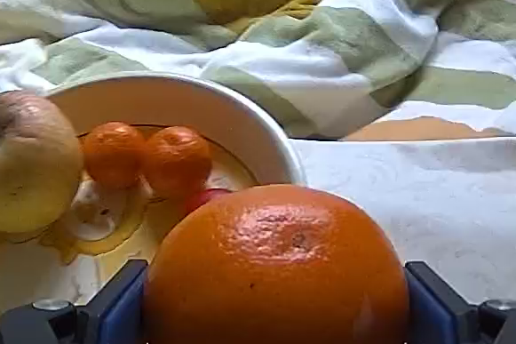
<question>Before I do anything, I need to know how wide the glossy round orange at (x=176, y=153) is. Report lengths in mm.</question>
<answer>I'd put it at 35 millimetres.</answer>
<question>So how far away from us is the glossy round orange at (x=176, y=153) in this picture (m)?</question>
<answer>The depth is 0.328 metres.</answer>
